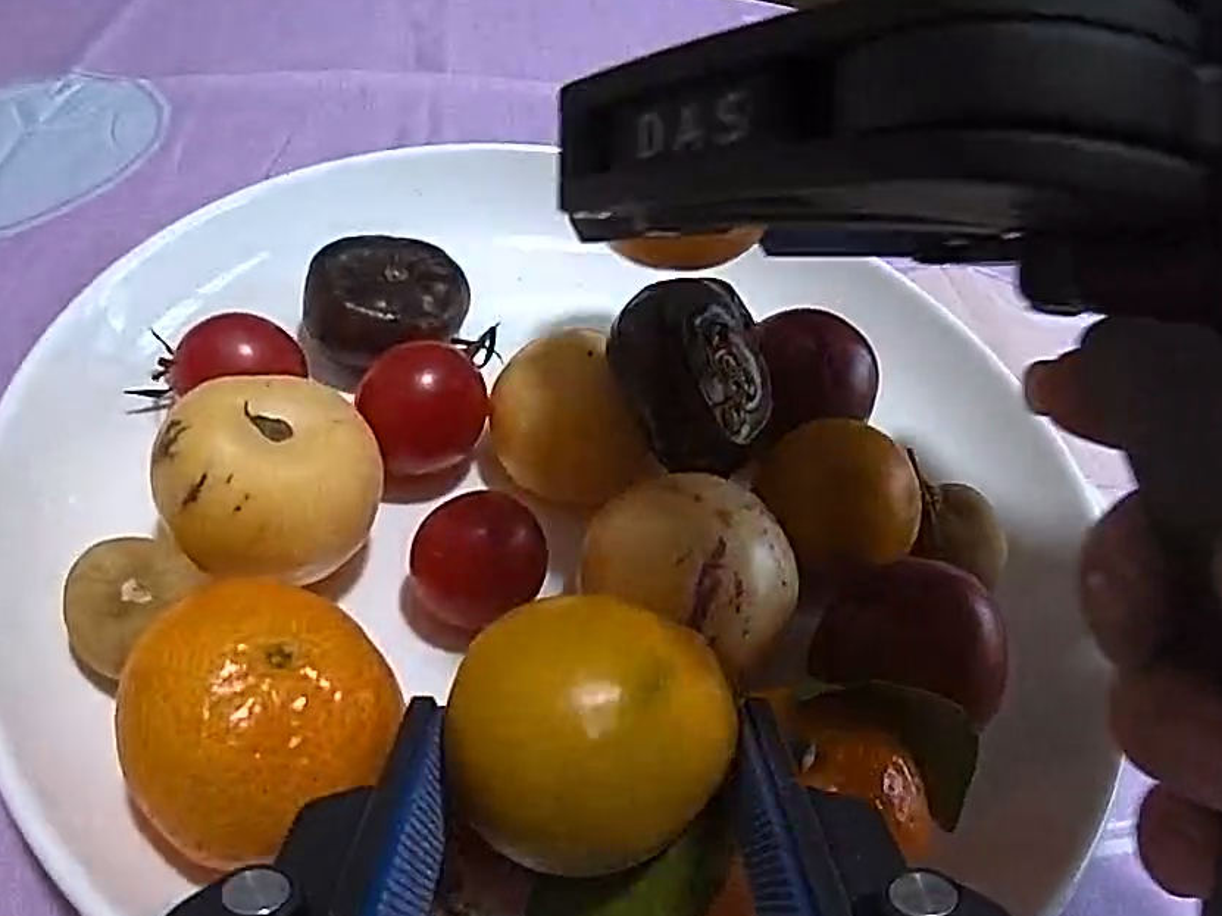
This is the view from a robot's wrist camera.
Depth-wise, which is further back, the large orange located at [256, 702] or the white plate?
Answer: The white plate
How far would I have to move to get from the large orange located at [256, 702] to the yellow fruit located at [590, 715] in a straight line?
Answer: Approximately 5.1 cm
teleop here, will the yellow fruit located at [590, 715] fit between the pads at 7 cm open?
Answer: Yes
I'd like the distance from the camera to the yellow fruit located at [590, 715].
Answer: Approximately 10.5 cm
